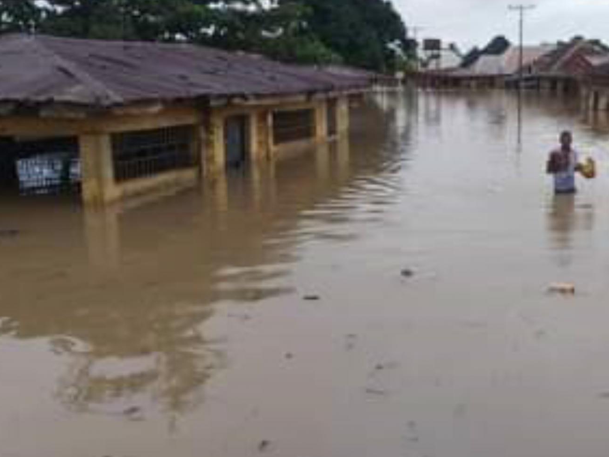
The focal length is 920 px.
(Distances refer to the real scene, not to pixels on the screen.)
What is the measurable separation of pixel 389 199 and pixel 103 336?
9.08 m

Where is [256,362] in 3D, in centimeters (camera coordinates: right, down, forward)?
(-40, 111, 759)

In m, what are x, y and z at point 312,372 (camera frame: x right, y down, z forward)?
(0.07, 1.15, 7.31)

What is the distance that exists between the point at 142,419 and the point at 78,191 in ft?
39.4

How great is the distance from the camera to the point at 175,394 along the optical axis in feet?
22.5

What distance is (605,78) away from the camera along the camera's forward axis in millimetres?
46217

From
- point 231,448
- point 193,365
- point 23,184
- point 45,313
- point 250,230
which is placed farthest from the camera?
point 23,184

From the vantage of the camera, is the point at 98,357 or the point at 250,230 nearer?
the point at 98,357

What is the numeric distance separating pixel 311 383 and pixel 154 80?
11.6 meters

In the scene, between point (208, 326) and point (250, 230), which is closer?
point (208, 326)

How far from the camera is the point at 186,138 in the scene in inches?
784

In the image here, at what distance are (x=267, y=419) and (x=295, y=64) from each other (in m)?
29.3

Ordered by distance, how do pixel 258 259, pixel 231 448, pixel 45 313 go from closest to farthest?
pixel 231 448, pixel 45 313, pixel 258 259

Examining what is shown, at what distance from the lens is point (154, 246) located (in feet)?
41.6

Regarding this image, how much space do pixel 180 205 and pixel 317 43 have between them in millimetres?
24726

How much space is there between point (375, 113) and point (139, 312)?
133 ft

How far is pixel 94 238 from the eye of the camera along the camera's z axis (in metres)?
13.1

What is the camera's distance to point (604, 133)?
32.0 metres

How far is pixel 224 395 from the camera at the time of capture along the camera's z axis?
22.5ft

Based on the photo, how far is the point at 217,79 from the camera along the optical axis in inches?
829

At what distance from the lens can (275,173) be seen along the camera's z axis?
21486 mm

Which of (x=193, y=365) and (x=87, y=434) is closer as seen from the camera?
(x=87, y=434)

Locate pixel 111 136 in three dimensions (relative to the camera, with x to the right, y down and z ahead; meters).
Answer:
(-3.42, -1.63, 16.16)
